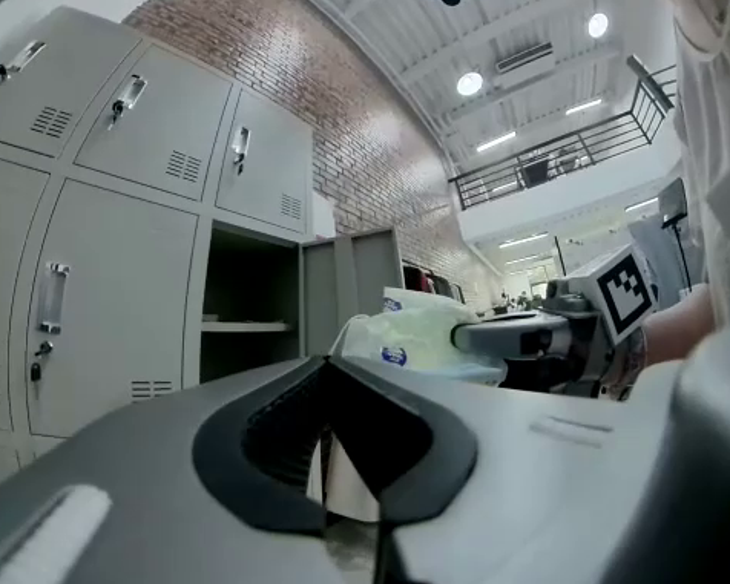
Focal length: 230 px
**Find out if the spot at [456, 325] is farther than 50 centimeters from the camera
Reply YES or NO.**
NO.

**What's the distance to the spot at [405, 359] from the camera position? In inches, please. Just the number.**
8.4

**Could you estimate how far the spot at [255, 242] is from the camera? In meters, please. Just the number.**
0.524

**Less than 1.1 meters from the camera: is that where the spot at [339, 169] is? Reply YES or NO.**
NO.

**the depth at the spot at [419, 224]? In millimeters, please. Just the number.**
2717

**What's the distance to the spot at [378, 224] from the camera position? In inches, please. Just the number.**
73.4

